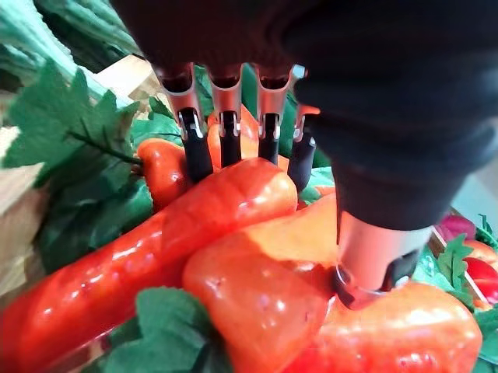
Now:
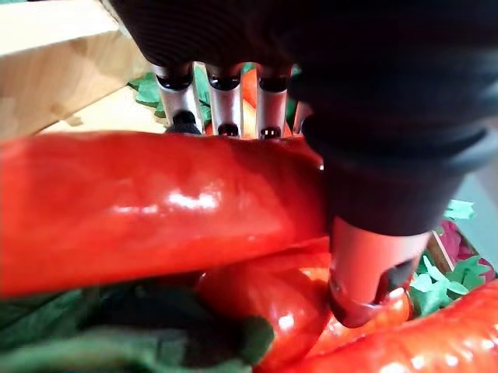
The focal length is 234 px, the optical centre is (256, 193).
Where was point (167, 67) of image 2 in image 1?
on the gripper
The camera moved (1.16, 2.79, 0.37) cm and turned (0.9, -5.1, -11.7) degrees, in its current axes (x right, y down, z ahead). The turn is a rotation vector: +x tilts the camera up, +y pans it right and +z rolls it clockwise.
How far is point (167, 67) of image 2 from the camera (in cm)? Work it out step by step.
Same point in image 1: it moves with the camera, so can't triangulate
Estimated depth: about 9.7 cm
